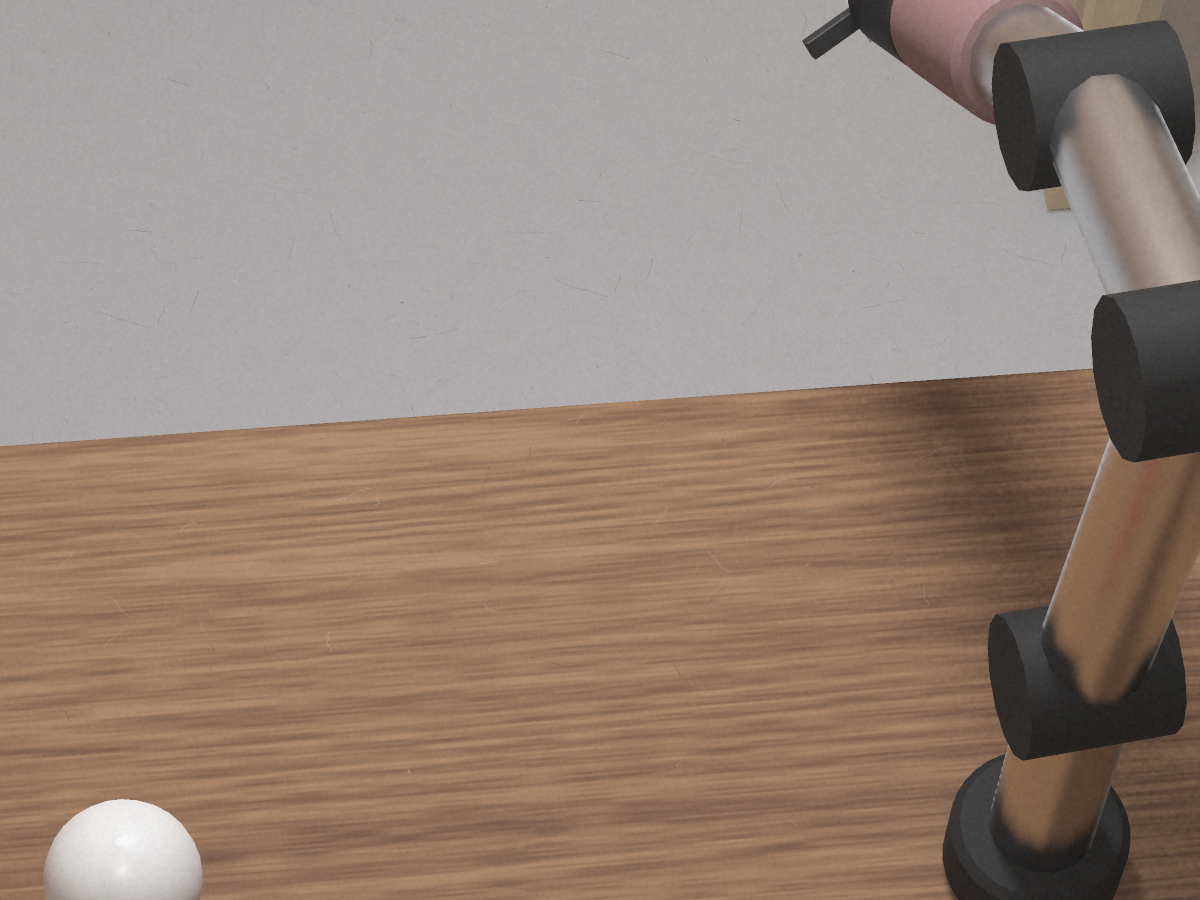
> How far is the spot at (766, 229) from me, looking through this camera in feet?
It's roughly 10.2 ft from the lens.
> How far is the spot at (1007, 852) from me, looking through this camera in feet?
It's roughly 5.9 ft from the lens.
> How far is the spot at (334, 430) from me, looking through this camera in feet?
It's roughly 6.4 ft from the lens.
